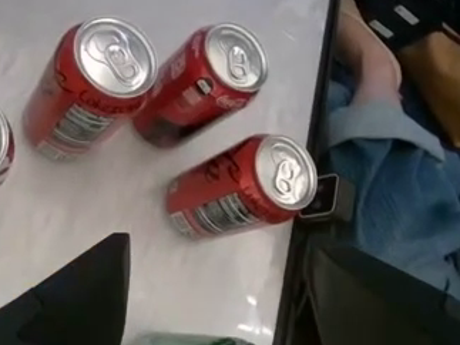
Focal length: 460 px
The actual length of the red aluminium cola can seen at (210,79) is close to 123 millimeters.
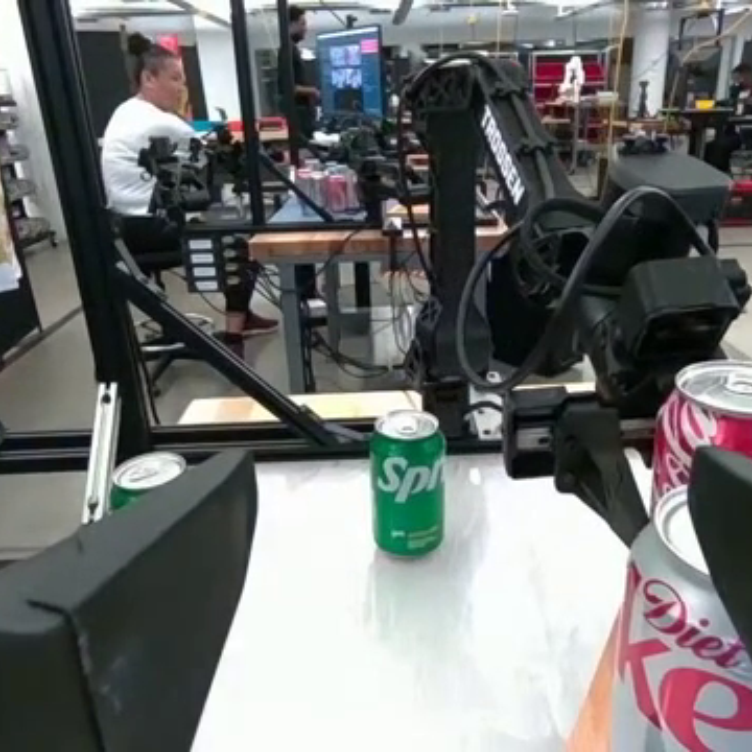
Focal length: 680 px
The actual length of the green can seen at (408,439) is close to 137 millimeters.
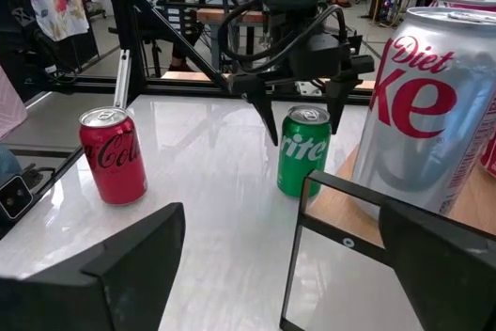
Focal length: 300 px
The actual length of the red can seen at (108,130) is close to 133 millimeters.
